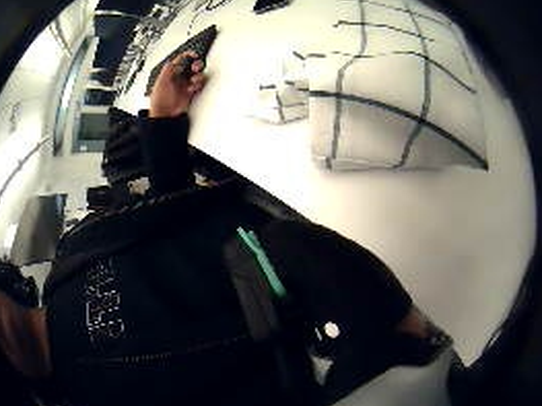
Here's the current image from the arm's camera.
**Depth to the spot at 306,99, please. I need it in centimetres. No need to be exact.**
15 centimetres

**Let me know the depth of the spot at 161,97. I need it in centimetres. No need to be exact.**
20 centimetres

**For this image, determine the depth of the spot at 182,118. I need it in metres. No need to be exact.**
0.24 metres

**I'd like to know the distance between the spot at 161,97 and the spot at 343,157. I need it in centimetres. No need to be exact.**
29 centimetres

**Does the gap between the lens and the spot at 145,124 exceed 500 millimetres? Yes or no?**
no

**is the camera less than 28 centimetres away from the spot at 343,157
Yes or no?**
yes

